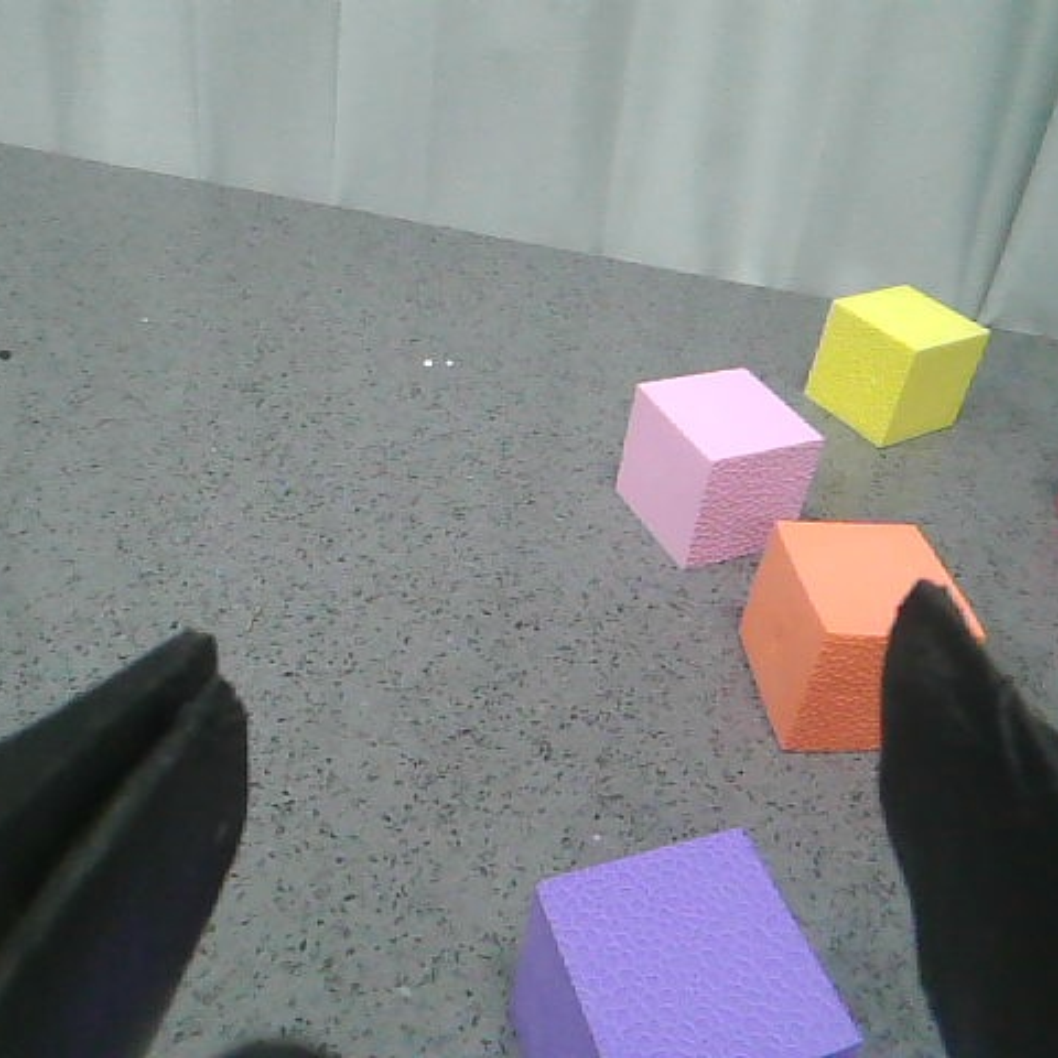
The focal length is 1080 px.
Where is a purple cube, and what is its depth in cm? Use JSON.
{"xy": [677, 962], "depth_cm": 25.6}
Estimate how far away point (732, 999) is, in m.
0.250
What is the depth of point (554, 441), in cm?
53.1
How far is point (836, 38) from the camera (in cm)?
63.2
